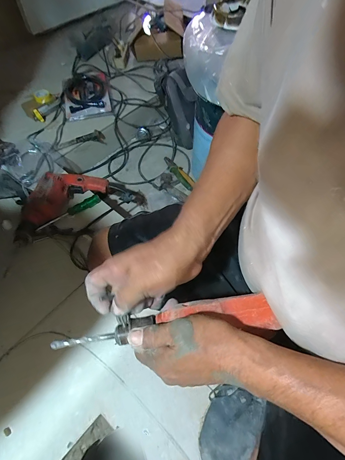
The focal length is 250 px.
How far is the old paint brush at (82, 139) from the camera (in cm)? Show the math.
Edge pixels: (58, 144), (105, 138)
Real size across the line of sight ≈ 16.7 cm
Size in the image = √((105 − 58)² + (144 − 138)²) = 47 px
Depth = focal length × real size / size in the image = 250 × 16.7 / 47 = 88.8 cm
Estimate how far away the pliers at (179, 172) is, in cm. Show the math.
Edge pixels: (164, 158), (193, 187)
Real size across the line of sight ≈ 15.3 cm
Size in the image = √((193 − 164)² + (187 − 158)²) = 41 px
Depth = focal length × real size / size in the image = 250 × 15.3 / 41 = 93.3 cm
